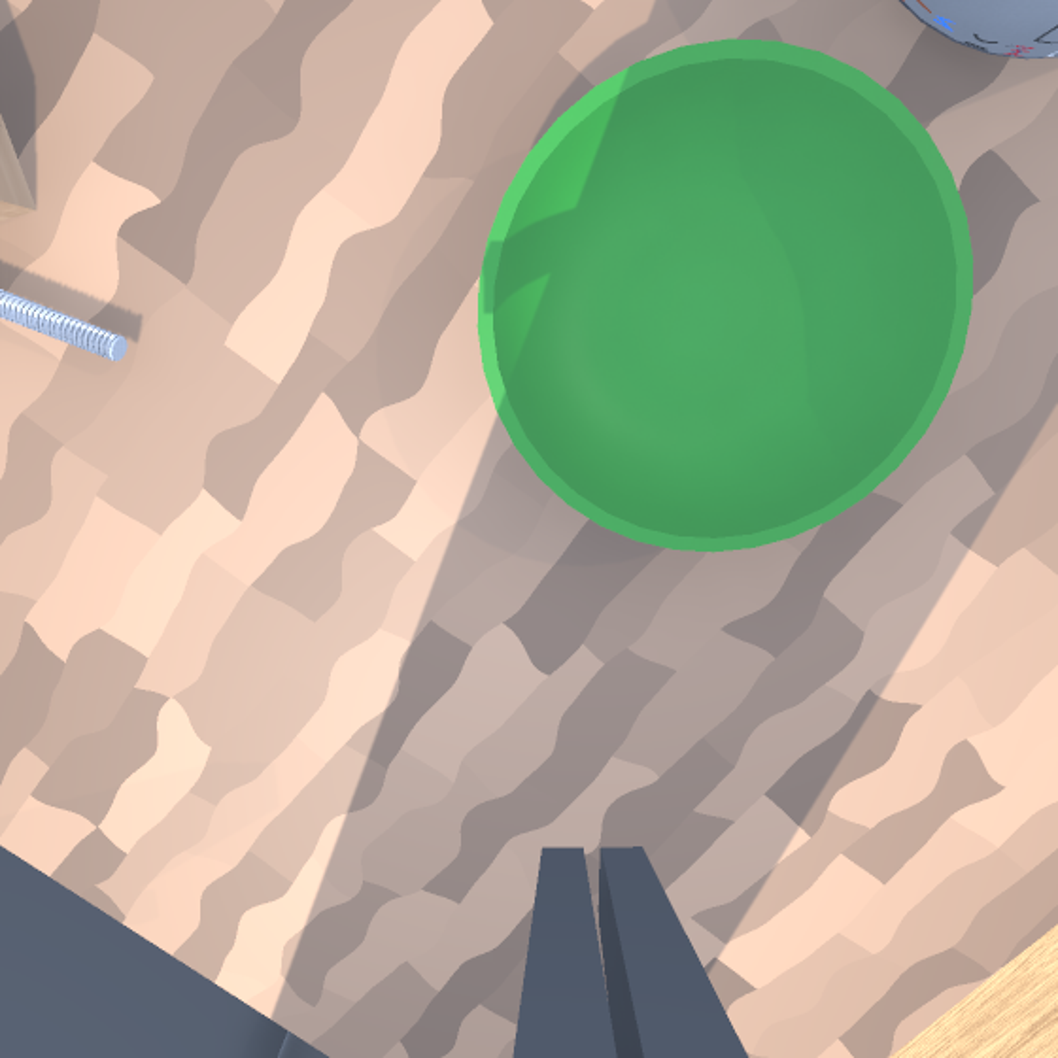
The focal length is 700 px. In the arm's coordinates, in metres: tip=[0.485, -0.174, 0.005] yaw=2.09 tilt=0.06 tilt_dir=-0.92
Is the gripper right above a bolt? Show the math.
Bolt: at (61, 325)
Where the gripper would land: (577, 657)
Gap right in the picture ≈ -0.113 m
Gap up in the picture ≈ 0.081 m
Picture right, in the arm's axes = (cos(yaw), sin(yaw)) = (cos(2.09), sin(2.09)) = (-0.496, 0.868)
Picture up, in the arm's axes = (-sin(yaw), cos(yaw)) = (-0.868, -0.496)
Move = gap right × picture right + gap up × picture up = -0.113 × (-0.496, 0.868) + 0.081 × (-0.868, -0.496) = (-0.014, -0.138) m
Target = tip + move = (0.485, -0.174) + (-0.014, -0.138) = (0.471, -0.312) m
Length of the move = √((-0.014)² + (-0.138)²) = 0.139 m
Lined up (within 0.02 m)? 0.139 ≥ 0.02, so no
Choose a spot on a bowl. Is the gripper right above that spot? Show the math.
Bowl: at (724, 295)
Where the gripper would land: (577, 657)
Gap right in the picture ≈ 0.030 m
Gap up in the picture ≈ 0.087 m
Picture right, in the arm's axes = (cos(yaw), sin(yaw)) = (cos(2.09), sin(2.09)) = (-0.496, 0.868)
Picture up, in the arm's axes = (-sin(yaw), cos(yaw)) = (-0.868, -0.496)
Move = gap right × picture right + gap up × picture up = 0.030 × (-0.496, 0.868) + 0.087 × (-0.868, -0.496) = (-0.090, -0.017) m
Target = tip + move = (0.485, -0.174) + (-0.090, -0.017) = (0.395, -0.191) m
Length of the move = √((-0.090)² + (-0.017)²) = 0.092 m
Lined up (within 0.02 m)? 0.092 ≥ 0.02, so no
